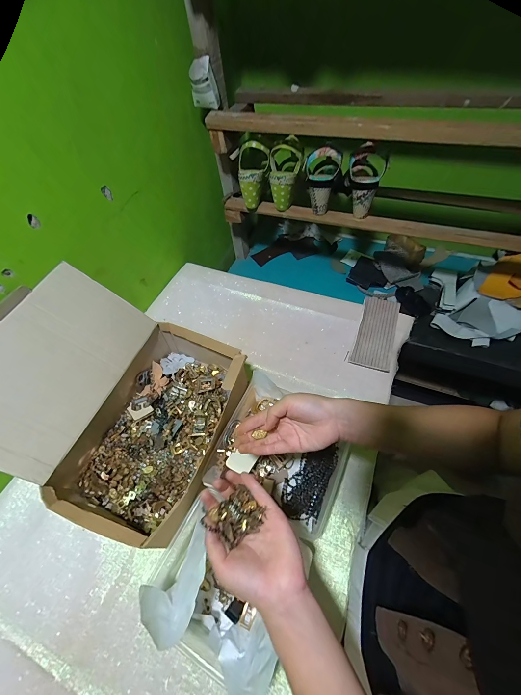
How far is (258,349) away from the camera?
650 mm

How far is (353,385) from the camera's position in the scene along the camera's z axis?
1.950ft

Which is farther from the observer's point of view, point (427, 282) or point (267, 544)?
point (427, 282)

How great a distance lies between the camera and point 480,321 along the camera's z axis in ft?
2.391

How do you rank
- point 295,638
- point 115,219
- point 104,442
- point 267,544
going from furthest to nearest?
1. point 115,219
2. point 104,442
3. point 267,544
4. point 295,638

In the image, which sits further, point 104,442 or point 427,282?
point 427,282

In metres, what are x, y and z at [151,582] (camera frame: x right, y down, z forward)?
(-0.159, 0.344, 0.413)

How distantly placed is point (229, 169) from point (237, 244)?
9.29 inches

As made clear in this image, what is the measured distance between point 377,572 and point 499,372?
0.617m

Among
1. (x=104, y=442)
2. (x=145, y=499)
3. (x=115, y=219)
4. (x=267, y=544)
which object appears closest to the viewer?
(x=267, y=544)

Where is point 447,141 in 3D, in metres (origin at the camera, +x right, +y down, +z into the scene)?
(0.336, -0.370, 0.507)

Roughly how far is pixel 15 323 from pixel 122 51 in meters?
0.497

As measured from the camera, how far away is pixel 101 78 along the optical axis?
1.551 feet

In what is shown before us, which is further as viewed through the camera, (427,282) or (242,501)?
(427,282)

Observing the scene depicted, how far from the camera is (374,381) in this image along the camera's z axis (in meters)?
0.586

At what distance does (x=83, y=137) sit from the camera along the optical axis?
477 mm

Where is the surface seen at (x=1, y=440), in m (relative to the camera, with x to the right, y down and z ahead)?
(-0.365, 0.131, 0.398)

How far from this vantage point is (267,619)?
0.257m

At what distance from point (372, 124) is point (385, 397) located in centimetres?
51.4

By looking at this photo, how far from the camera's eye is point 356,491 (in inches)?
18.45

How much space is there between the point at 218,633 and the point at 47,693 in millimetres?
232

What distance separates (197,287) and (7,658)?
71.4 cm

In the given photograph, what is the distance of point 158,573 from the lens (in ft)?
1.376
